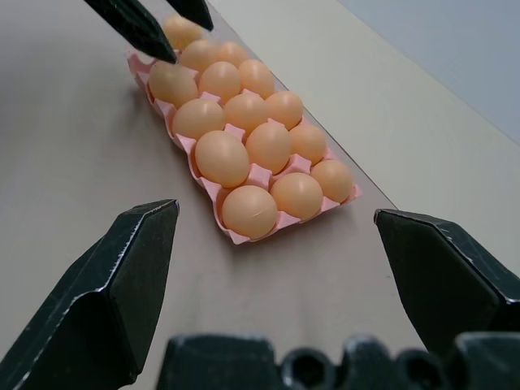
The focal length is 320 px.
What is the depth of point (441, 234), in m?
0.07
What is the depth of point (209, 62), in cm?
33.1
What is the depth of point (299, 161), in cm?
28.2
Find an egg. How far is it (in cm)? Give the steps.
Pixel: (249, 211)
Edges: (225, 198), (274, 223)
Apparent size = √((274 − 225)² + (223 − 198)²) = 55 px
Actual size ≈ 3.9 cm
Distance from the camera = focal length × actual size / apparent size = 320 × 3.9 / 55 = 22.7 cm
